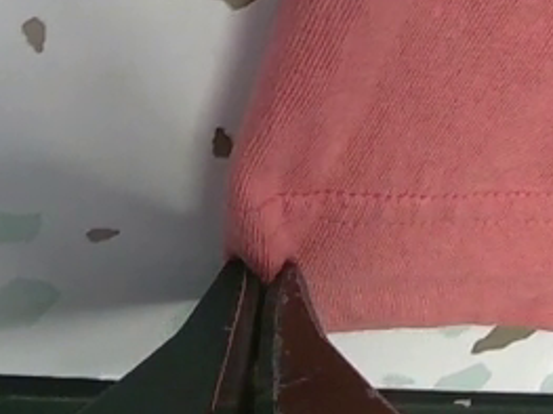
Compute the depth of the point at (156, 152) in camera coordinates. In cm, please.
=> Around 13 cm
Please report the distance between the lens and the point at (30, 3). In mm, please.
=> Around 109 mm
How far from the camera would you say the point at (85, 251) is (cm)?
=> Around 14 cm
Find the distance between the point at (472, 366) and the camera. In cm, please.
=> Around 19 cm
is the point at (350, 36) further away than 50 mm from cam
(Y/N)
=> Y
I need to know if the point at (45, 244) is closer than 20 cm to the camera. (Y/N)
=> Y
